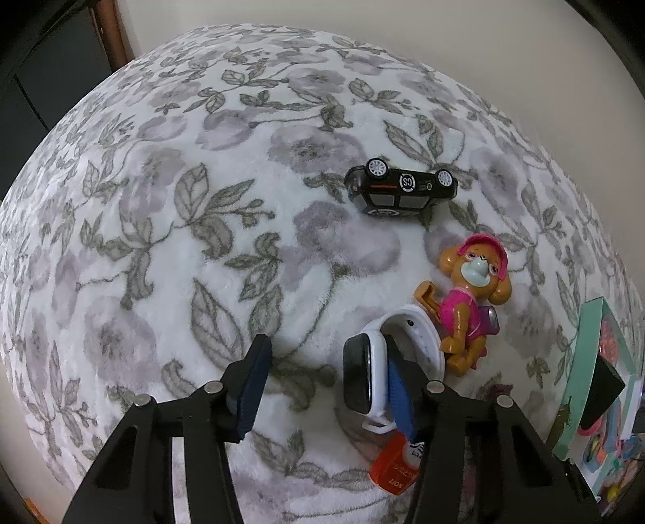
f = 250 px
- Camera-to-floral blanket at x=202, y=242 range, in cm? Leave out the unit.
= 14
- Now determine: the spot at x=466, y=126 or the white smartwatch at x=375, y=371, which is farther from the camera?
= spot at x=466, y=126
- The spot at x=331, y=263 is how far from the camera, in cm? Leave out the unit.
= 14
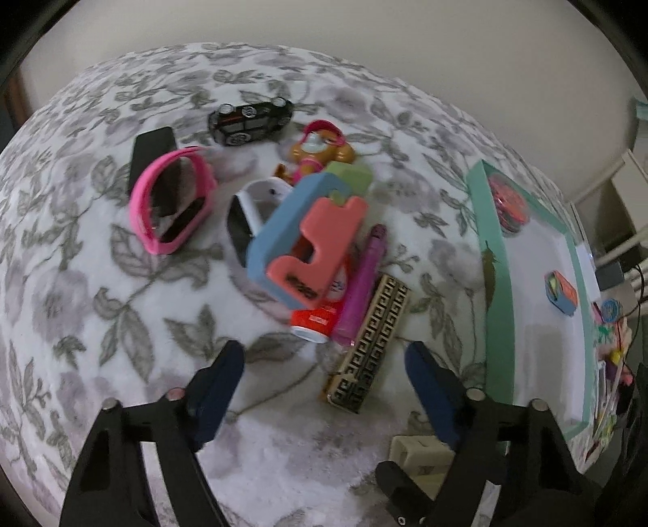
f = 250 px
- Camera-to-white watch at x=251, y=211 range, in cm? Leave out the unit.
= 12
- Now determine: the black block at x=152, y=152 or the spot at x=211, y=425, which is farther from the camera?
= black block at x=152, y=152
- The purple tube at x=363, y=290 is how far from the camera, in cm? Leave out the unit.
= 13
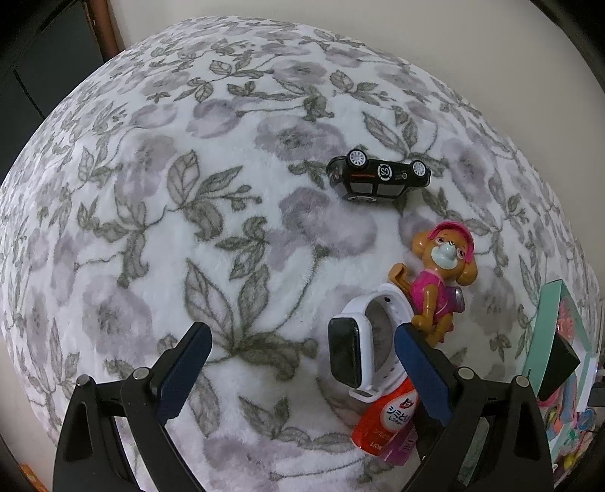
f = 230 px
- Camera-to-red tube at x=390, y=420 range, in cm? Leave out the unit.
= 10
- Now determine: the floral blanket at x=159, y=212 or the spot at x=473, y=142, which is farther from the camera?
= spot at x=473, y=142
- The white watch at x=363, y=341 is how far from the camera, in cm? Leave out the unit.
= 10
